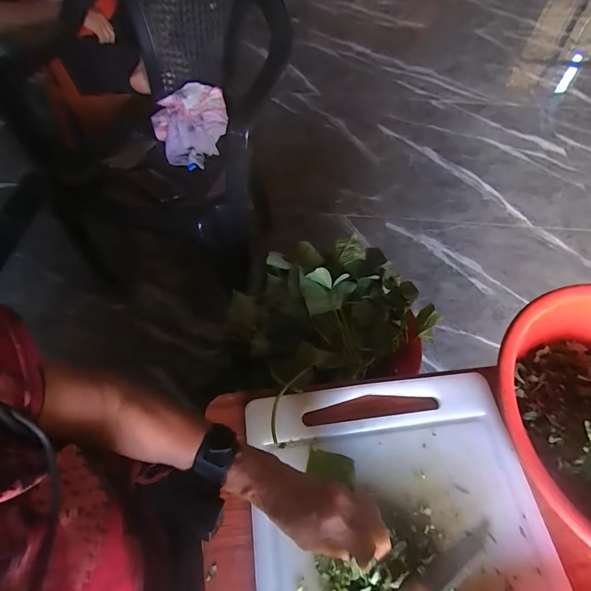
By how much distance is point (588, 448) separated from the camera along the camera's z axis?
41.3 cm

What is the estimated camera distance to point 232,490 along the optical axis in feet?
1.221

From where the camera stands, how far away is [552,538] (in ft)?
1.423

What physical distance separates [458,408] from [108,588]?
1.414ft

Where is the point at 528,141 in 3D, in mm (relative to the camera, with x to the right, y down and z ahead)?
(949, -628, 1497)

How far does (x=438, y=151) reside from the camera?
1.448 metres

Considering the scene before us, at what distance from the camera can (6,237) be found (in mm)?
1112

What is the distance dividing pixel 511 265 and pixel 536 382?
85.0 cm

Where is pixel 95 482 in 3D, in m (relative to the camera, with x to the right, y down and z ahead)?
(-0.159, 0.148, 0.291)

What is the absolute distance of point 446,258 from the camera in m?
1.211

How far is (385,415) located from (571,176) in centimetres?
145.8

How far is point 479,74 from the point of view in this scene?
186.7cm

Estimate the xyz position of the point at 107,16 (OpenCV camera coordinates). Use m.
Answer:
(-0.456, -0.678, 0.892)

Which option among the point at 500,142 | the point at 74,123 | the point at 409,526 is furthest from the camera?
the point at 500,142

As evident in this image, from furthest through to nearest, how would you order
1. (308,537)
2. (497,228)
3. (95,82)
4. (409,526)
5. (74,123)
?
1. (497,228)
2. (74,123)
3. (95,82)
4. (409,526)
5. (308,537)

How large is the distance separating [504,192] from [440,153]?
0.284 m

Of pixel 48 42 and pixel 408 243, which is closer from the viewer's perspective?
pixel 48 42

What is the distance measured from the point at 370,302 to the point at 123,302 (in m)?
0.794

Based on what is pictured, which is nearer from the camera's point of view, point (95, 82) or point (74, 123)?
point (95, 82)

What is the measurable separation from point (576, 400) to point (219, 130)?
838 millimetres

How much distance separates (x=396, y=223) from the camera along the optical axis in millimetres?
1285

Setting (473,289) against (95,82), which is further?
(473,289)

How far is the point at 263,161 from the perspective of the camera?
1127 millimetres
